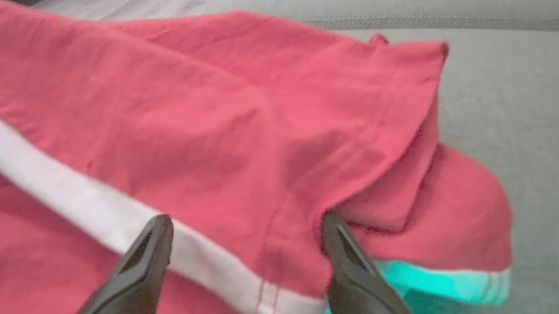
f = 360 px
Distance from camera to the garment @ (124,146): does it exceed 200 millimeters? no
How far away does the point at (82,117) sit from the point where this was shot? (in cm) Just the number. 14.0
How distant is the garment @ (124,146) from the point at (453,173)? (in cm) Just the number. 11.1
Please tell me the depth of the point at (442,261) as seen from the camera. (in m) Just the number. 0.096
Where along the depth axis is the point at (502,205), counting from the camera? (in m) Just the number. 0.107
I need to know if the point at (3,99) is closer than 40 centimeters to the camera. yes
